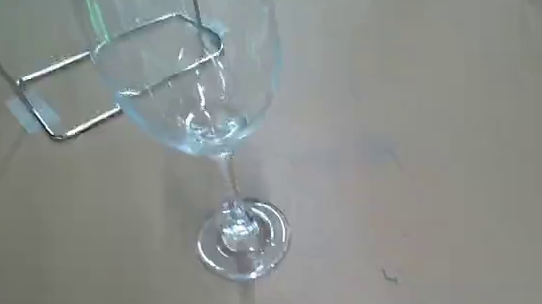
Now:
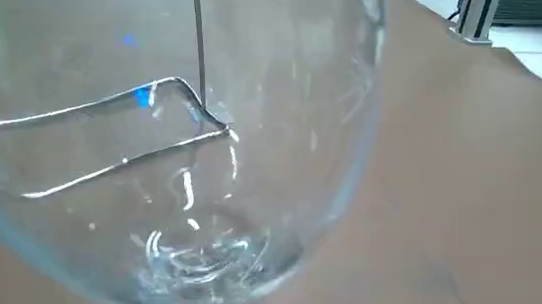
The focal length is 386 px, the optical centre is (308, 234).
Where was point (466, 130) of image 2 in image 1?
[428, 29]
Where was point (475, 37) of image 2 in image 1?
out of view
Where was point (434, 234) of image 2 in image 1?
[384, 121]
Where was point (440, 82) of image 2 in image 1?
out of view
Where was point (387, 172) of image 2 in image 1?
[353, 74]
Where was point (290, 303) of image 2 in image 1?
[278, 174]
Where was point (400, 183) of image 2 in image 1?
[363, 82]
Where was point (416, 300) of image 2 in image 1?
[364, 167]
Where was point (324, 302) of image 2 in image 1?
[301, 172]
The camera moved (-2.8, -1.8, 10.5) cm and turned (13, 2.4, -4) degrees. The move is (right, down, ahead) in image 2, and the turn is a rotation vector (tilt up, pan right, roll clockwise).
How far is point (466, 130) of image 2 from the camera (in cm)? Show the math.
Same point in image 1: (428, 29)
Lens distortion: small
With the camera's turn undone = (428, 29) rotated by (-13, -2.4, 4) degrees = (411, 140)
Shift in x = 411 - 466 = -55 px
Pixels from centre = 411 - 308 = 103 px
Depth = (focal length · move right - pixels from centre · move ahead) / shift = (386 · (-2.8) - 103 · 10.5) / (-55) = (-1080.8 - 1081.5) / (-55) = -2162.3 / (-55) = 39.3 cm
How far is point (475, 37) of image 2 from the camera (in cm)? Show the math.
Same point in image 1: out of view, so can't triangulate
Estimated depth ≈ 60.7 cm
